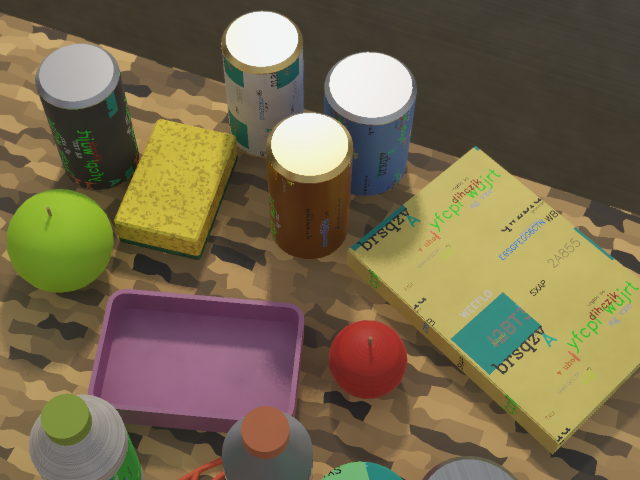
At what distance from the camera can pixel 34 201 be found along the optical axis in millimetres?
819

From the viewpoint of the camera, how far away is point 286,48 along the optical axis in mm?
837

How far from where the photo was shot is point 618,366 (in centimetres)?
80.6

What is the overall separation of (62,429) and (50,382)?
0.561 feet

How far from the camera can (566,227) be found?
2.853 feet

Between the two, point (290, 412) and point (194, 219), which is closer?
point (290, 412)

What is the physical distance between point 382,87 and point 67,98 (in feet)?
0.807

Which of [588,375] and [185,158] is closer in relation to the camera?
[588,375]

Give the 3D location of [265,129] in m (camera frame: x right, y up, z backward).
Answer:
(-0.046, 0.094, -0.891)

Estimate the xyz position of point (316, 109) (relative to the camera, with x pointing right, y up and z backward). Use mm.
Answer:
(-5, 194, -1560)

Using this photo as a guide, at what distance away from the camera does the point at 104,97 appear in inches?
32.04

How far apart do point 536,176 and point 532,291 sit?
2.244ft

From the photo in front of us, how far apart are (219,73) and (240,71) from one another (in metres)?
0.758

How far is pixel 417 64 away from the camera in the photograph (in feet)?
4.571

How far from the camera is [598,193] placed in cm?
147.4

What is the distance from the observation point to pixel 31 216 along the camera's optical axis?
80.9cm
